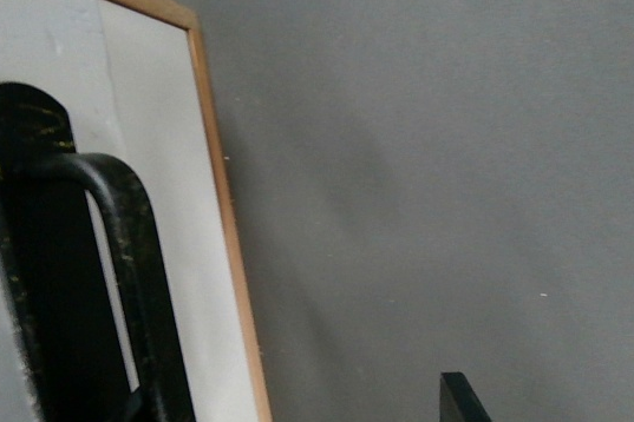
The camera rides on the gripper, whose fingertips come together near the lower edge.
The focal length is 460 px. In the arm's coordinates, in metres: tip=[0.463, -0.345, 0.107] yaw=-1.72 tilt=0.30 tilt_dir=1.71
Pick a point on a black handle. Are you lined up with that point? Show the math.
Black handle: pixel (135, 263)
Going straight down, the gripper lands at: (376, 302)
Offset right in the image ~ -0.025 m
Offset up in the image ~ 0.063 m
Image right, in the arm's axes = (cos(yaw), sin(yaw)) = (cos(-1.72), sin(-1.72)) = (-0.149, -0.989)
Image up, in the arm's axes = (-sin(yaw), cos(yaw)) = (0.989, -0.149)
Move = offset right * image right + offset up * image up = -0.025 * (-0.149, -0.989) + 0.063 * (0.989, -0.149) = (0.066, 0.015) m
Target = tip + move = (0.463, -0.345) + (0.066, 0.015) = (0.529, -0.330) m
Length of the move = sqrt(0.066**2 + 0.015**2) = 0.068 m
Lined up (within 0.02 m)? 0.068 >= 0.02, so no
